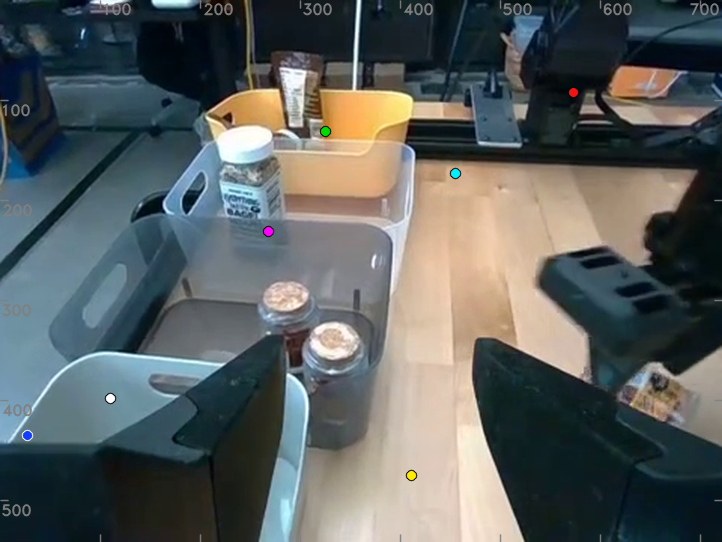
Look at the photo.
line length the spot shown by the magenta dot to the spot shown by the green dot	9.9 in.
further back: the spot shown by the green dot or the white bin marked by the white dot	The spot shown by the green dot.
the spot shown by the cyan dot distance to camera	22.3 in.
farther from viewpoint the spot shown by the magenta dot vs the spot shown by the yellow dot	The spot shown by the magenta dot.
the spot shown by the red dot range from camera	21.3 in.
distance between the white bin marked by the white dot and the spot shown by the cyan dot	16.9 in.
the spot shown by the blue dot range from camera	9.0 in.
